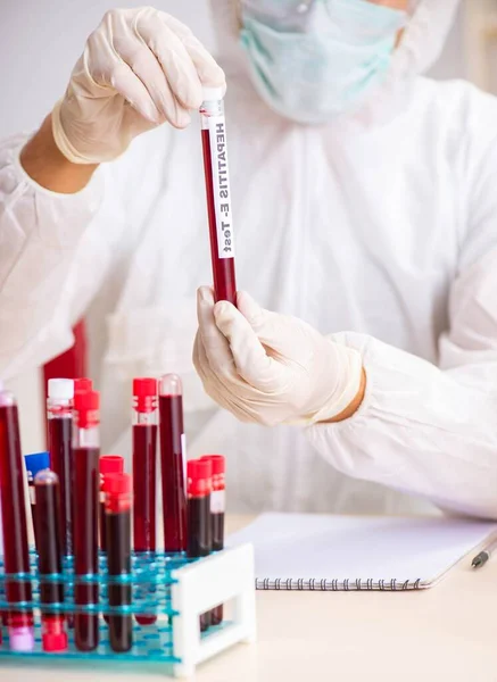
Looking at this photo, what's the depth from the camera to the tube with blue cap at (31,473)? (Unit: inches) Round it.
36 inches, roughly.

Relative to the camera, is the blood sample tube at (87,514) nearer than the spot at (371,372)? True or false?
true

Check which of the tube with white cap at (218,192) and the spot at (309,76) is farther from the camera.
It would be the spot at (309,76).

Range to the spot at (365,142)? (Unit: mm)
I'd say 1287 millimetres.

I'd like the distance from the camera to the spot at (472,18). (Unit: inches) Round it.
The camera is 53 inches from the spot at (472,18).

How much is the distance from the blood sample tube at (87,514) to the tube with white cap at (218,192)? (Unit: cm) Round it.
Best guess: 23 centimetres.

